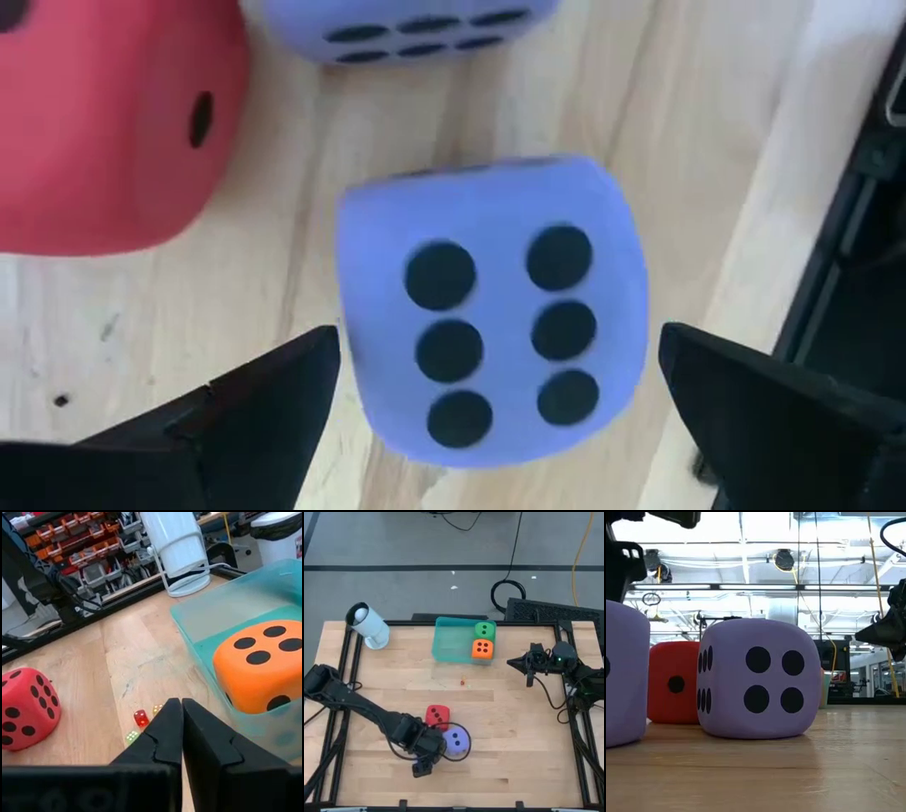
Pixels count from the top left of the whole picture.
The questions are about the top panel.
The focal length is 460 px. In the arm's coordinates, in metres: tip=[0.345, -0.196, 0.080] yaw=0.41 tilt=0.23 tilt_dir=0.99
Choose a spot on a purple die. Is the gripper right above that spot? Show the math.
Purple die: pixel (487, 306)
Where the gripper would land: (499, 339)
Error right in the picture ≈ -0.005 m
Error up in the picture ≈ 0.011 m
Picture right, in the arm's axes = (cos(yaw), sin(yaw)) = (cos(0.41), sin(0.41)) = (0.917, 0.399)
Picture up, in the arm's axes = (-sin(yaw), cos(yaw)) = (-0.399, 0.917)
Move = error right * picture right + error up * picture up = -0.005 * (0.917, 0.399) + 0.011 * (-0.399, 0.917) = (-0.009, 0.008) m
Goal = tip + move = (0.345, -0.196) + (-0.009, 0.008) = (0.336, -0.188) m
Length of the move = sqrt((-0.009)^2 + 0.008^2) = 0.012 m
Lined up (within 0.02 m)? 0.012 < 0.02, so yes
